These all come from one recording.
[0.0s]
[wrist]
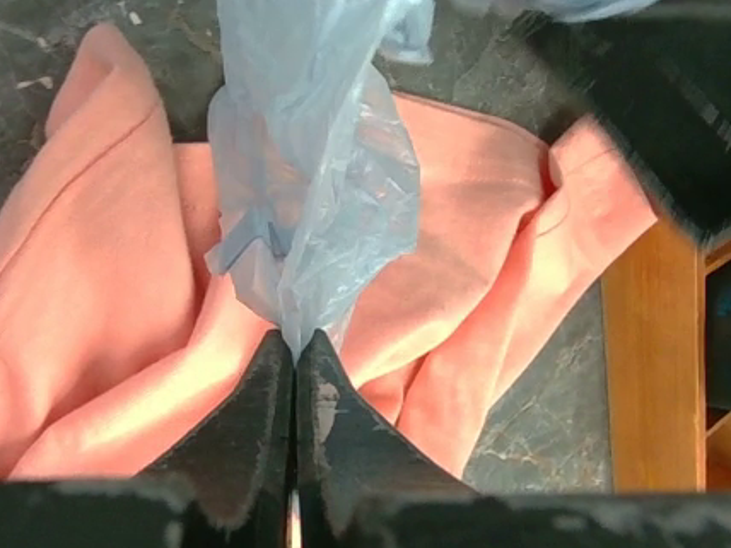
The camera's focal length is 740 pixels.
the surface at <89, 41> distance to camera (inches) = 7
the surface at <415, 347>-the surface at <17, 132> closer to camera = surface at <17, 132>
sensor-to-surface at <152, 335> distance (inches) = 8
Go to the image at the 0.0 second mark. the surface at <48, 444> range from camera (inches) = 8
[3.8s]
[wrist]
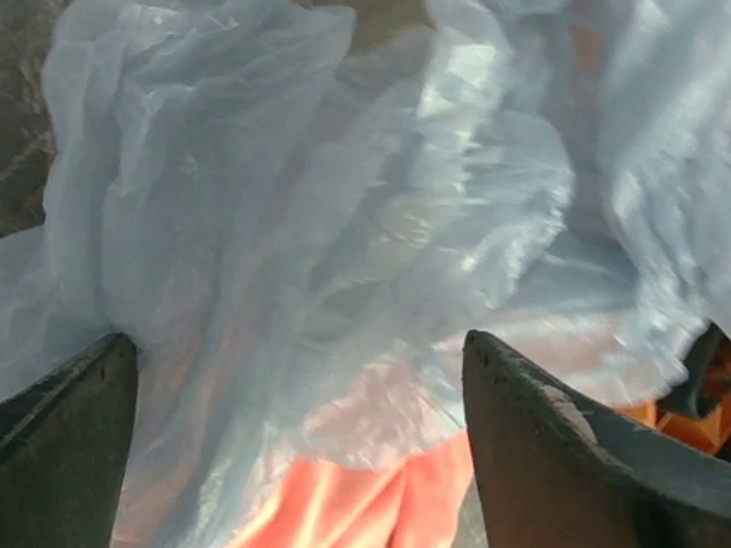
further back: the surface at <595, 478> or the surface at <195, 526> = surface at <195, 526>
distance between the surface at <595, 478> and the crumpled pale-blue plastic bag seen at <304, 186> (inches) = 3
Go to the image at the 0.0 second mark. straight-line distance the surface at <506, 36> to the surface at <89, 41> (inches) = 7
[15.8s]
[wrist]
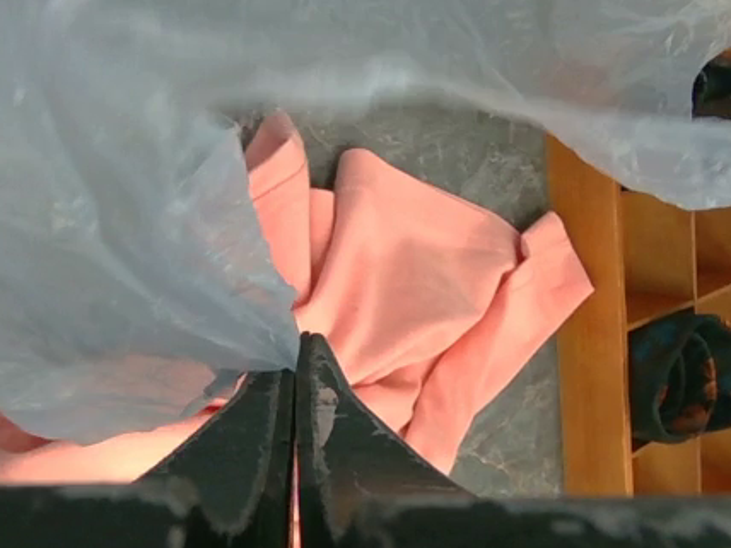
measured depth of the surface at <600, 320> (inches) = 19
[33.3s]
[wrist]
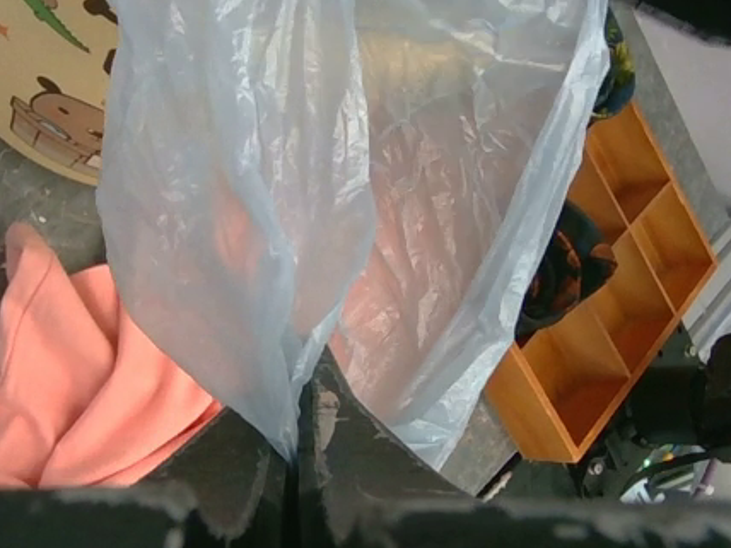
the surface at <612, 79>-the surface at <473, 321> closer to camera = surface at <473, 321>
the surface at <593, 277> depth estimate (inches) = 21
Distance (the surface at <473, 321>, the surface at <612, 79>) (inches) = 20
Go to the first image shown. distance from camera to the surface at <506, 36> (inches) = 12
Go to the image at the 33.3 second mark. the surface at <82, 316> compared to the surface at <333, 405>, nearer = surface at <333, 405>
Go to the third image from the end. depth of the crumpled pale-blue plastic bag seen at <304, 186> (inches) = 5
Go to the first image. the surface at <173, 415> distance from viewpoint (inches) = 8
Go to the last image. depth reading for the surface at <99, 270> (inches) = 15
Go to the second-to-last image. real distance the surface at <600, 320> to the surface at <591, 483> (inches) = 5
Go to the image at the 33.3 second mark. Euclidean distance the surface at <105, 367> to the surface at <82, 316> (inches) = 1
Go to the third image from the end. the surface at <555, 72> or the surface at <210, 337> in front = surface at <210, 337>
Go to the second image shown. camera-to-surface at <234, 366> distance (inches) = 5
